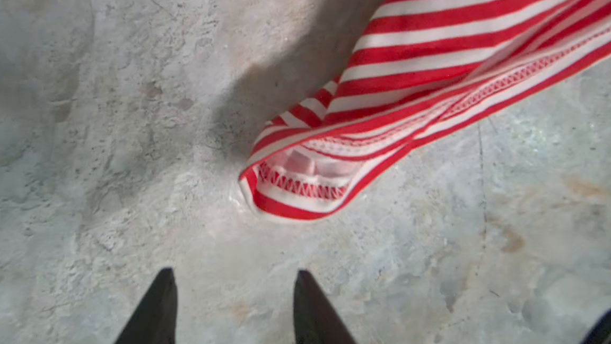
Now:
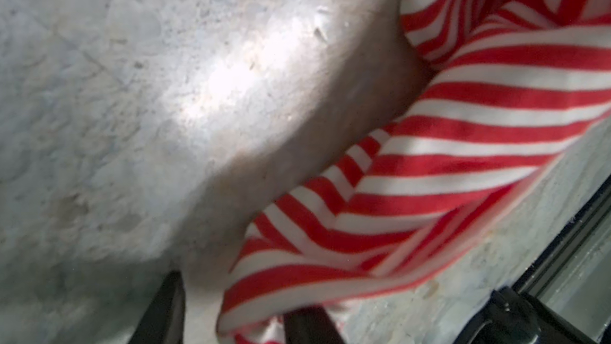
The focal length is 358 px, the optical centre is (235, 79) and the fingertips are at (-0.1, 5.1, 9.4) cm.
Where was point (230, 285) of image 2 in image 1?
[252, 147]
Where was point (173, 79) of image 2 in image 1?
[201, 13]
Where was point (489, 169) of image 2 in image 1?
[437, 53]
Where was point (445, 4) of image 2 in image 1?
out of view
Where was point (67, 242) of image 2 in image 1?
[152, 110]
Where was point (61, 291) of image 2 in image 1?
[151, 143]
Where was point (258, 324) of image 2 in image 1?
[262, 165]
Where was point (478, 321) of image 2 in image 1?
out of view
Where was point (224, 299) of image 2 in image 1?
[245, 155]
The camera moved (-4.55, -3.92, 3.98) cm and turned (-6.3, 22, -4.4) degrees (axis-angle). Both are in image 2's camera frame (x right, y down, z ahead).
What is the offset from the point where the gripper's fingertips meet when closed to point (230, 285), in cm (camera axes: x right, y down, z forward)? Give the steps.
In image 1: (252, 147)
Lens distortion: small
With the camera's turn undone = (252, 147) rotated by (6.3, -22, 4.4) degrees = (106, 105)
Shift in y = 105 - 285 = -180 px
Pixels from centre = 105 - 79 = 26 px
Depth = (focal length * move down - pixels from centre * move ahead) / shift = (358 * (-3.92) - 26 * 3.98) / (-180) = (-1403.36 - 103.48) / (-180) = -1506.84 / (-180) = 8.4 cm
Right of the camera: about -0.1 cm
Down from the camera: about 4.5 cm
From the fingertips = (right, down, depth) - fingertips = (-0.1, 4.5, 8.4) - (-0.1, 5.1, 9.4) = (0.0, -0.6, -1.0) cm
If I closed now, would that point be between the fingertips? maybe
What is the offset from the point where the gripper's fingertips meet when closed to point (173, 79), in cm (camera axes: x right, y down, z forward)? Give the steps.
In image 1: (201, 13)
Lens distortion: small
With the camera's turn undone = (201, 13) rotated by (6.3, -22, 4.4) degrees = (54, -49)
Shift in y = -49 - 79 = -128 px
Pixels from centre = -49 - 79 = -128 px
Depth = (focal length * move down - pixels from centre * move ahead) / shift = (358 * (-3.92) - (-128) * 3.98) / (-128) = (-1403.36 - (-509.44)) / (-128) = -893.92 / (-128) = 7.0 cm
Right of the camera = (x - centre x) * depth / focal length = (173 - 235) * 7.0 / 358 = -1.2 cm
Down from the camera = (y - centre y) * depth / focal length = (79 - 79) * 7.0 / 358 = 0.0 cm
From the fingertips = (right, down, depth) - fingertips = (-1.2, 0.0, 7.0) - (-0.1, 5.1, 9.4) = (-1.1, -5.1, -2.4) cm
If I closed now, would that point be between the fingertips? no
